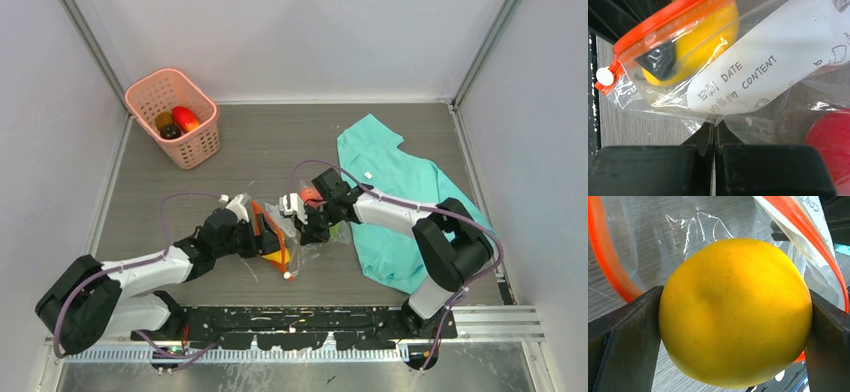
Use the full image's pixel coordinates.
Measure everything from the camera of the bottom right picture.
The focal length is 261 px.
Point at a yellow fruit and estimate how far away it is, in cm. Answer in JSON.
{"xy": [734, 293], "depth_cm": 10.7}
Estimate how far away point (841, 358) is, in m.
0.085
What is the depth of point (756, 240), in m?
0.126
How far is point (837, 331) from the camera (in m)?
0.088
